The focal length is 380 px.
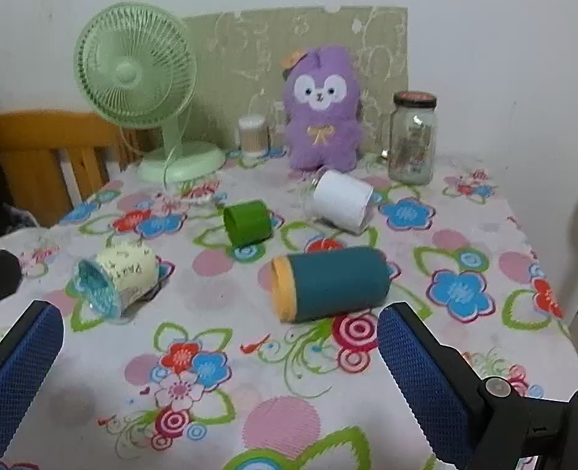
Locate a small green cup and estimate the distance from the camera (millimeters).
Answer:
(245, 223), 451 millimeters

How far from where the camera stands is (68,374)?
29.5 cm

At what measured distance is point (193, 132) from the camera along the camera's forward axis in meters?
0.772

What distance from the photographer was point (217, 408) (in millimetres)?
279

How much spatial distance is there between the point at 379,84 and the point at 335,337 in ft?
1.640

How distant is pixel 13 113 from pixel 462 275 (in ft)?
3.520

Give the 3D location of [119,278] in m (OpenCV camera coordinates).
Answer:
(-0.161, 0.044, 0.338)

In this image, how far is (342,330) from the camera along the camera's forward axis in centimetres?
35.1

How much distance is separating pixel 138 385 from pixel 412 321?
272 millimetres

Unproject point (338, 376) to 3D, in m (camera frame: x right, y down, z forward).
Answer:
(0.045, 0.120, 0.306)

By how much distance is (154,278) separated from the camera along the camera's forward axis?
383 millimetres

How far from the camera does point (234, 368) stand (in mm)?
315

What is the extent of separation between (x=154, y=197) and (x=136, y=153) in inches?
9.34

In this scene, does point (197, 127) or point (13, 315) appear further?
point (197, 127)

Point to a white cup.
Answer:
(343,201)

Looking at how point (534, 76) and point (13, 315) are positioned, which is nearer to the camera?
point (13, 315)

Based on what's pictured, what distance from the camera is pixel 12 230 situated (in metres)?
0.905

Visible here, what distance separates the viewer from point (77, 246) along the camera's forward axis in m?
0.479

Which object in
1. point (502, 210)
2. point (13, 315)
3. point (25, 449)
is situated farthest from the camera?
point (502, 210)
